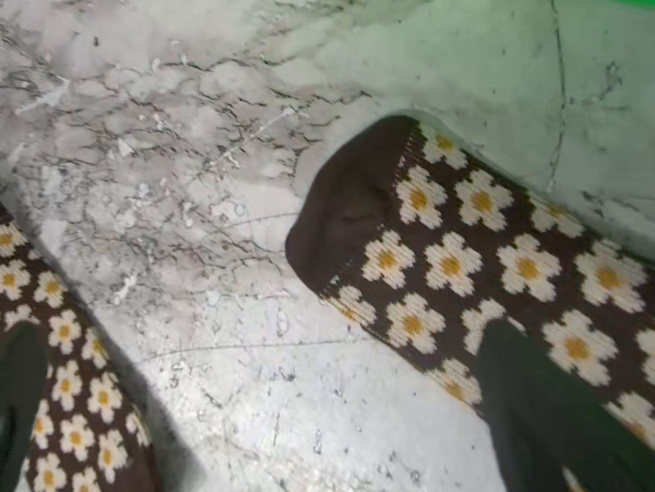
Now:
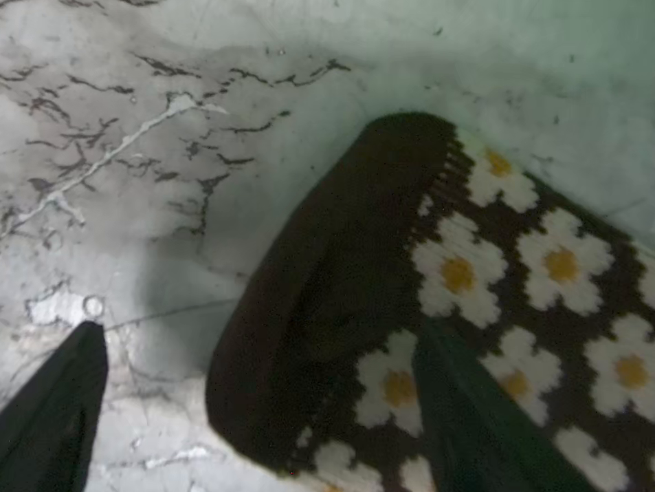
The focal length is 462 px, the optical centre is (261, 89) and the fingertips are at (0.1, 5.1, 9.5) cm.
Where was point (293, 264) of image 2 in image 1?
[328, 187]
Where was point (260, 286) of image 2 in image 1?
[311, 198]
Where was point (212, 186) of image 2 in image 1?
[299, 152]
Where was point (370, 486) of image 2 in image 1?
[369, 314]
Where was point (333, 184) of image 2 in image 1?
[349, 148]
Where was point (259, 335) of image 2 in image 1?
[309, 223]
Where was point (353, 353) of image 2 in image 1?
[362, 239]
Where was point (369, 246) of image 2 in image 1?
[370, 181]
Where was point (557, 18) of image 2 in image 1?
[485, 69]
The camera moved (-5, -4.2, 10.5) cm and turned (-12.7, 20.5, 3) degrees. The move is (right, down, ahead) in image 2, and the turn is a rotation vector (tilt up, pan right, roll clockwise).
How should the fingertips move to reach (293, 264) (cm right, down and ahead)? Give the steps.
Same point in image 1: (328, 187)
Lens distortion: small
Corrected for the turn = (328, 187) rotated by (12.7, -20.5, -3) degrees = (163, 83)
Shift in y = 83 - 264 = -181 px
Pixels from centre = 83 - 89 = -6 px
Depth = (focal length · move down - pixels from centre · move ahead) / shift = (462 · (-4.2) - (-6) · 10.5) / (-181) = (-1940.4 - (-63)) / (-181) = -1877.4 / (-181) = 10.4 cm
Right of the camera ≈ 0.7 cm
Down from the camera ≈ 3.7 cm
Offset = (right, down, depth) - fingertips = (0.7, 3.7, 10.4) - (0.1, 5.1, 9.5) = (0.6, -1.4, 0.9) cm
Between the fingers? maybe
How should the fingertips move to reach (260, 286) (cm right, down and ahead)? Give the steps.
Same point in image 1: (311, 198)
Lens distortion: small
Corrected for the turn = (311, 198) rotated by (12.7, -20.5, -3) degrees = (146, 96)
Shift in y = 96 - 286 = -190 px
Pixels from centre = 96 - 89 = 7 px
Depth = (focal length · move down - pixels from centre · move ahead) / shift = (462 · (-4.2) - 7 · 10.5) / (-190) = (-1940.4 - 73.5) / (-190) = -2013.9 / (-190) = 10.6 cm
Right of the camera ≈ 0.0 cm
Down from the camera ≈ 4.2 cm
Offset = (right, down, depth) - fingertips = (0.0, 4.2, 10.6) - (0.1, 5.1, 9.5) = (-0.1, -0.9, 1.1) cm
Between the fingers? maybe
